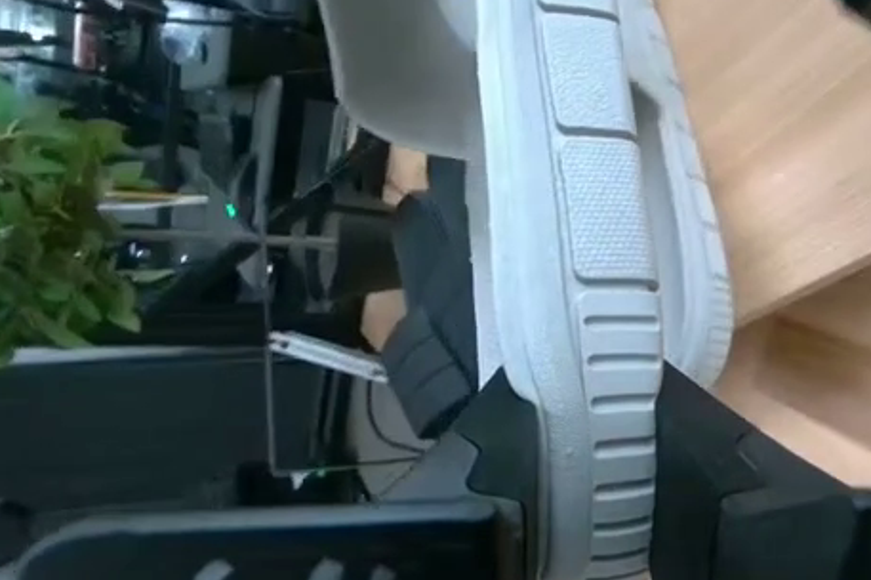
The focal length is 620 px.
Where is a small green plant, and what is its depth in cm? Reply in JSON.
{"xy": [14, 281], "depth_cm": 43.6}
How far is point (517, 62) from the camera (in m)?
0.095
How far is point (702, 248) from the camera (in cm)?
25.8
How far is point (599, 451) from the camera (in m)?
0.084
